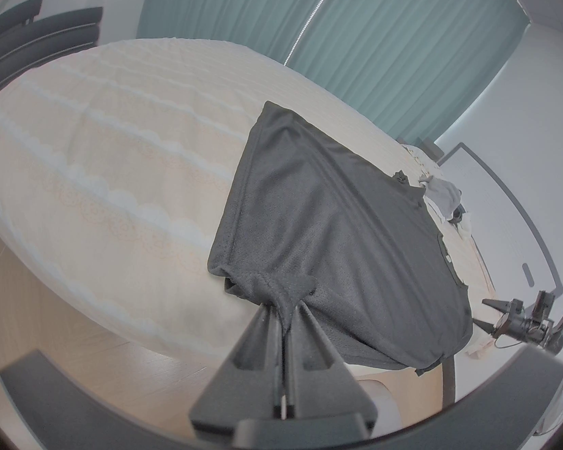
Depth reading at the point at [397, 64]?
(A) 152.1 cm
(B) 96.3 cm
(B) 96.3 cm
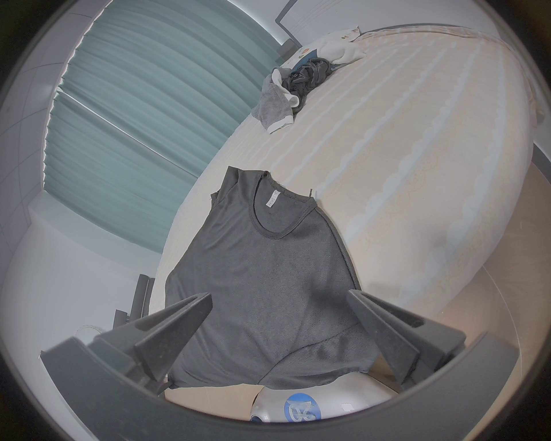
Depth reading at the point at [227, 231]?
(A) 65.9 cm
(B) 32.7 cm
(B) 32.7 cm
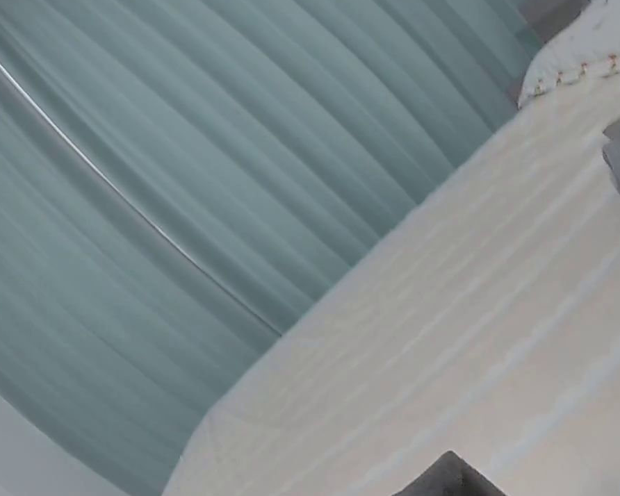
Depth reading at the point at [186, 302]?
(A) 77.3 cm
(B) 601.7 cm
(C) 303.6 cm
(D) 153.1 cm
(D) 153.1 cm
